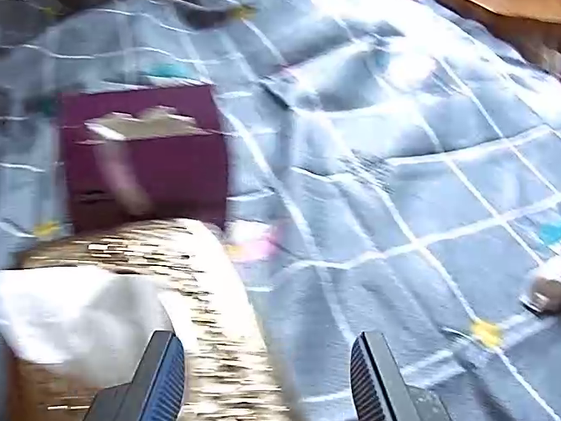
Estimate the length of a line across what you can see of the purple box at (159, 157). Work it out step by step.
True size ≈ 9.8 cm
Edge pixels: (60, 163), (229, 153)
Apparent size = sqrt((229 - 60)^2 + (163 - 153)^2) = 169 px
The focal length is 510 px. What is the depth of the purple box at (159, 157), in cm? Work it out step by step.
Depth = focal length * true size / apparent size = 510 * 9.8 / 169 = 29.6 cm
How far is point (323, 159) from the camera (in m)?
0.509
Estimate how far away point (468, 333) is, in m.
0.355
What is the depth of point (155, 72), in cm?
63.5
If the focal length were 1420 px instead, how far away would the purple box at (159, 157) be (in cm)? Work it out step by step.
Depth = focal length * true size / apparent size = 1420 * 9.8 / 169 = 82.3 cm
